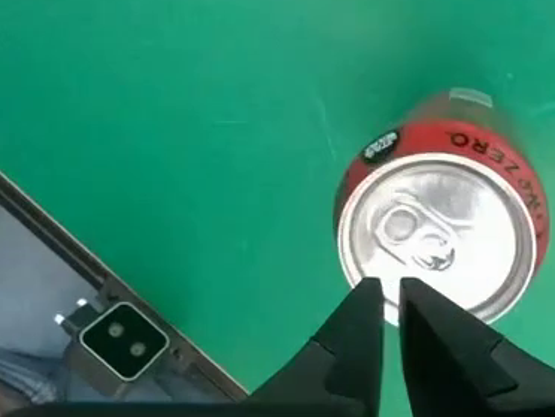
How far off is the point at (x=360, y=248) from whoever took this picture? Around 0.138 metres
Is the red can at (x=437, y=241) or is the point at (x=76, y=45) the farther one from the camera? The point at (x=76, y=45)
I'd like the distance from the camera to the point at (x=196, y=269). Around 0.323 metres
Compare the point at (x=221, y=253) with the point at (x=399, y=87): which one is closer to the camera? The point at (x=399, y=87)
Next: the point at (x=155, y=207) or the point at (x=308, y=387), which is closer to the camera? The point at (x=308, y=387)
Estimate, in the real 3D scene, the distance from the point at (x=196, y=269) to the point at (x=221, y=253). Around 0.024 metres
